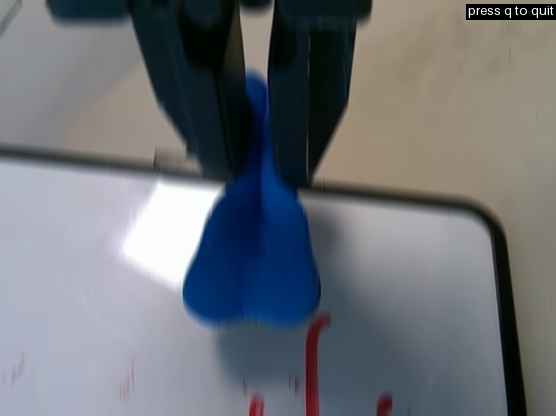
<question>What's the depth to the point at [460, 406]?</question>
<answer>113mm.</answer>
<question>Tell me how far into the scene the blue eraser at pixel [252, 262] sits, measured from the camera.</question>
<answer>107mm.</answer>
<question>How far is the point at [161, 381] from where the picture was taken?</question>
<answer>122mm.</answer>
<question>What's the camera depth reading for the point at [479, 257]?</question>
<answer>132mm.</answer>
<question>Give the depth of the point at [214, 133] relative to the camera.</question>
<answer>95mm.</answer>
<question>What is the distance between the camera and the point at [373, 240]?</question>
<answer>140mm.</answer>
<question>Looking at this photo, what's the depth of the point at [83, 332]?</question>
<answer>131mm.</answer>
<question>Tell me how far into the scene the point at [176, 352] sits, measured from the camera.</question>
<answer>126mm.</answer>
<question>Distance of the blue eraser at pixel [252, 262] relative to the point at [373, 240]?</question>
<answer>51mm.</answer>
